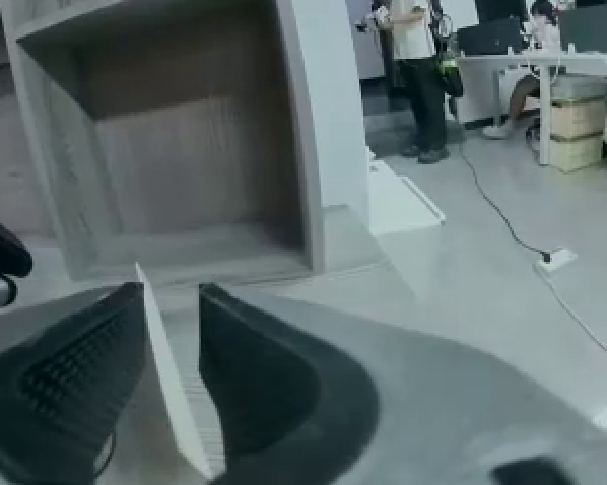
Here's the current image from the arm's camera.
Between the surface at x=264, y=203 and the surface at x=271, y=307, the greater distance from the camera belongs to the surface at x=264, y=203.
Comparing how far the surface at x=199, y=258 and the surface at x=340, y=218 are from the camera, the farther is the surface at x=340, y=218.
The depth at the surface at x=230, y=165 is 37 centimetres.
In the depth comparison of the surface at x=364, y=242 and the surface at x=398, y=185, the closer one is the surface at x=364, y=242.
